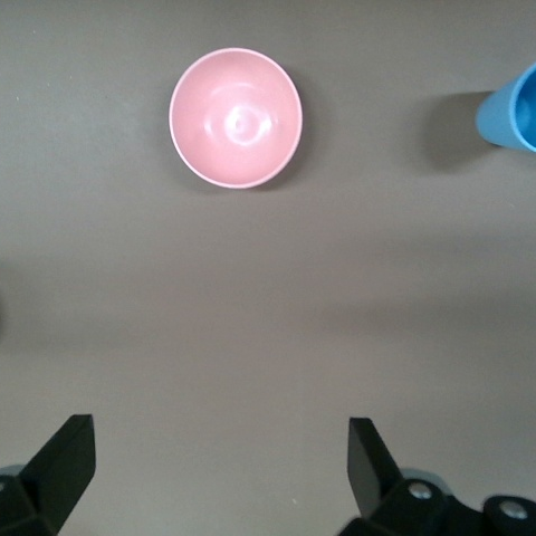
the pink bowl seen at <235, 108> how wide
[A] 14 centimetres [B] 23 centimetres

A

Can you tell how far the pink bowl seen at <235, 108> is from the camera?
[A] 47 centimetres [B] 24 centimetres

A

